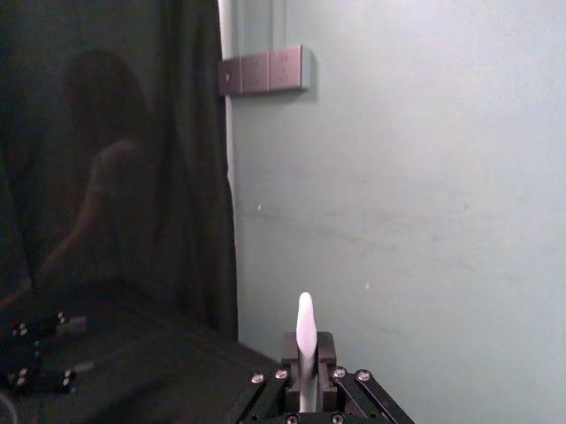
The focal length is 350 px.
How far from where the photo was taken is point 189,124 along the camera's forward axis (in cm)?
91.8

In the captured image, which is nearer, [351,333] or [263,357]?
[263,357]

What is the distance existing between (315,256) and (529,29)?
23.54 inches

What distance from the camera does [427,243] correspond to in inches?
27.39

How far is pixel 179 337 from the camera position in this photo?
0.644m

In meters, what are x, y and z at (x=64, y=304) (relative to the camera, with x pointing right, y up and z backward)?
(-0.490, -0.206, -0.775)

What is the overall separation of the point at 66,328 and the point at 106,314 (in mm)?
298

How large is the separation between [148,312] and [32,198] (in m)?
0.362

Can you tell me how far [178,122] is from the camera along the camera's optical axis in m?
0.905

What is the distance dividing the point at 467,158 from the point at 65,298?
91.0 centimetres

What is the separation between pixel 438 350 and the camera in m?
0.718

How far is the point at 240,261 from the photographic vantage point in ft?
3.399

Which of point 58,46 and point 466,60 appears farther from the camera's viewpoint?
point 58,46

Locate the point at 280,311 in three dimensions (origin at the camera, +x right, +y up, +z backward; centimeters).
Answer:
(-0.5, -27.4, -96.6)

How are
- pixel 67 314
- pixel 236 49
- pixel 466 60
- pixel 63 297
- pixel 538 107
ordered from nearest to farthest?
pixel 538 107
pixel 466 60
pixel 67 314
pixel 63 297
pixel 236 49

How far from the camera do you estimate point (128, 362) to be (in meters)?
0.573

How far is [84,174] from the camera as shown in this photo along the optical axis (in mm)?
821

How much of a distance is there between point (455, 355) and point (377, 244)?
270mm

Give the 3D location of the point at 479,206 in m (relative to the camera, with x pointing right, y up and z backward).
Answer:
(0.358, 0.012, -0.628)

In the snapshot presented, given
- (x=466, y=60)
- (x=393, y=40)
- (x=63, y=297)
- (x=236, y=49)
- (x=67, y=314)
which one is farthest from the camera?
(x=236, y=49)

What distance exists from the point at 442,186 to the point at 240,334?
739mm

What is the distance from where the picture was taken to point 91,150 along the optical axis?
81.8cm

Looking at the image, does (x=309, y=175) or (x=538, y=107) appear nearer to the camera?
(x=538, y=107)
